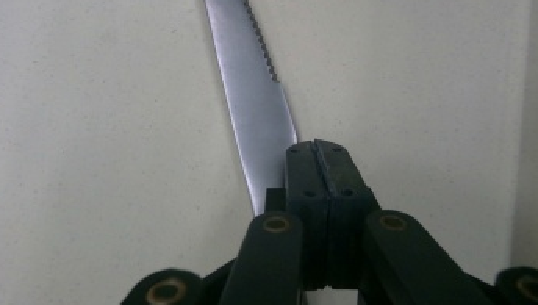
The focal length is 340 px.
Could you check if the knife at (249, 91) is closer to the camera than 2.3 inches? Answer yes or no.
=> No
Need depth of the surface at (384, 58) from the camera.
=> It's roughly 5.1 inches from the lens.
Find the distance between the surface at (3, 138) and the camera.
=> Approximately 5.1 inches.
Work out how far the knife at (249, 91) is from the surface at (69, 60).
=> roughly 3.0 inches
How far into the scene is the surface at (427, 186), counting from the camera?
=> Approximately 4.8 inches.
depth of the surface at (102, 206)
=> Roughly 4.9 inches.
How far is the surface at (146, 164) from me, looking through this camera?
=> Approximately 5.0 inches.
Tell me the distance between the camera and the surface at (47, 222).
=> 4.9 inches from the camera.
